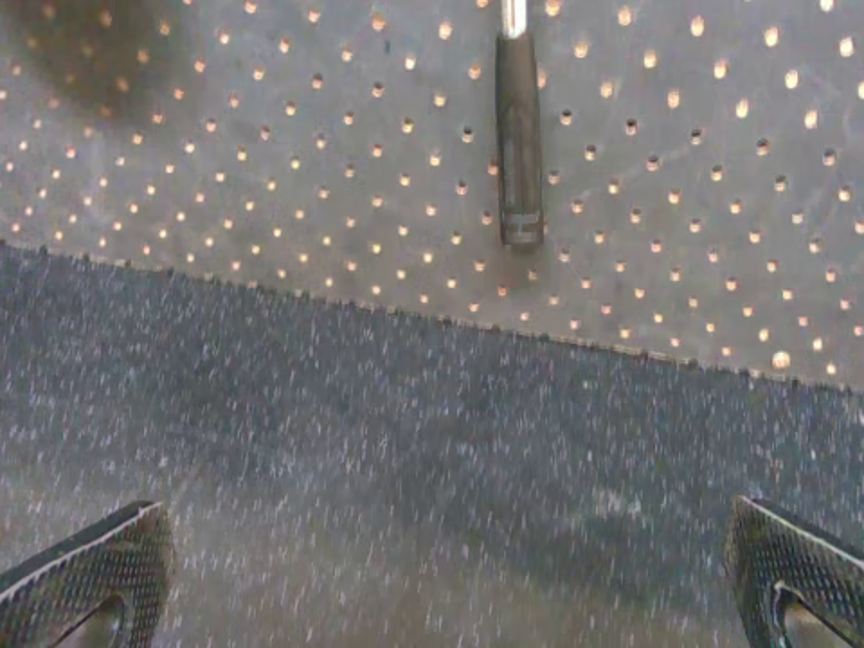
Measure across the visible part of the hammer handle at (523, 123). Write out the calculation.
Real span ≈ 1.8 cm
Edge pixels: (495, 125), (540, 123)
Span in the image = √((540 − 495)² + (125 − 123)²) = 45 px
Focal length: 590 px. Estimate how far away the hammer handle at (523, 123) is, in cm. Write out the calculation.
Distance = focal length × real span ÷ span in the image = 590 × 1.8 ÷ 45 = 23.6 cm
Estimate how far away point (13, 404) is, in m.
0.262
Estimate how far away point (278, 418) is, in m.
0.266
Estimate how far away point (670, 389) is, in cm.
29.1
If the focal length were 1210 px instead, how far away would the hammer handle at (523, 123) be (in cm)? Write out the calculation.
Distance = focal length × real span ÷ span in the image = 1210 × 1.8 ÷ 45 = 48.4 cm
